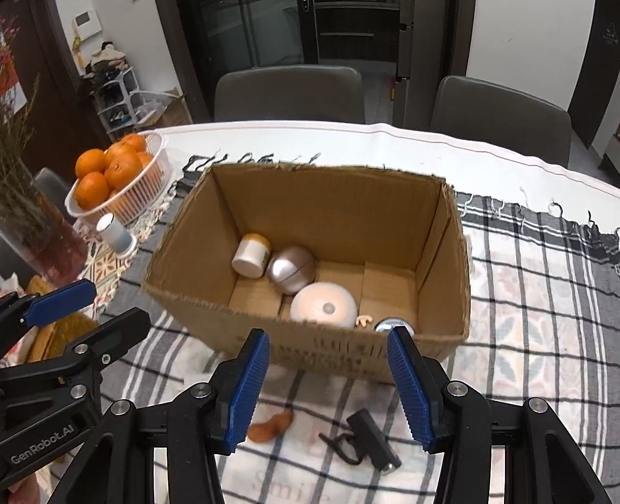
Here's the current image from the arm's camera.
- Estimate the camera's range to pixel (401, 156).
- 48.5 cm
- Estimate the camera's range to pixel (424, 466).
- 21.0 cm
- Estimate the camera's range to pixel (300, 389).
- 27.8 cm
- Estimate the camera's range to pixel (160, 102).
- 139.2 cm
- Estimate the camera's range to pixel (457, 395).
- 7.1 cm
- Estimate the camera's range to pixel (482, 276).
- 32.5 cm
